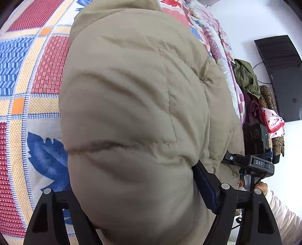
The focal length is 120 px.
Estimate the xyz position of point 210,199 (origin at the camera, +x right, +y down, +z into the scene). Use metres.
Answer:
(0.040, 0.051, 0.063)

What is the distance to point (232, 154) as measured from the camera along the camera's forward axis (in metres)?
0.149

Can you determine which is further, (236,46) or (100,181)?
(236,46)

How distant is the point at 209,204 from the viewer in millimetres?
62

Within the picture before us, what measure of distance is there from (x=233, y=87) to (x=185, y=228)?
671mm

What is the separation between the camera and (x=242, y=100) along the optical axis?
514mm

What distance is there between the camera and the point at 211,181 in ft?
0.237

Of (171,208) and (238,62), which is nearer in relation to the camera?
(171,208)

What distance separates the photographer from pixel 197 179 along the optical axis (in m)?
0.084

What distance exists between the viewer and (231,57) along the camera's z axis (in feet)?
1.964

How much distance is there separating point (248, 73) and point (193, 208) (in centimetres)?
73.4

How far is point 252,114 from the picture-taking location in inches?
18.50

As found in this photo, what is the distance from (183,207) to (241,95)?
687mm

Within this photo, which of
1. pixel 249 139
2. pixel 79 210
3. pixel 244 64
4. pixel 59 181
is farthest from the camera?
pixel 244 64

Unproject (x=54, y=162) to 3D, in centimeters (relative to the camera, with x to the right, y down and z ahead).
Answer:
(-10.6, 4.1, 9.8)

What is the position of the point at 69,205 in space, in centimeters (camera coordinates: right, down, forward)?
(-4.9, 4.9, 4.8)

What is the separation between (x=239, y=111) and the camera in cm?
50.9

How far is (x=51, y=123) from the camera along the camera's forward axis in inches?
4.08

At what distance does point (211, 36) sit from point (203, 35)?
0.140 meters

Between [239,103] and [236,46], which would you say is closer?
[239,103]

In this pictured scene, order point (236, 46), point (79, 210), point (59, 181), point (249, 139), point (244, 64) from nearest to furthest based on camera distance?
point (79, 210)
point (59, 181)
point (249, 139)
point (244, 64)
point (236, 46)

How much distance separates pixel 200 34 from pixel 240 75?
1.015 feet

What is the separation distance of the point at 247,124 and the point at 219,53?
0.434 metres
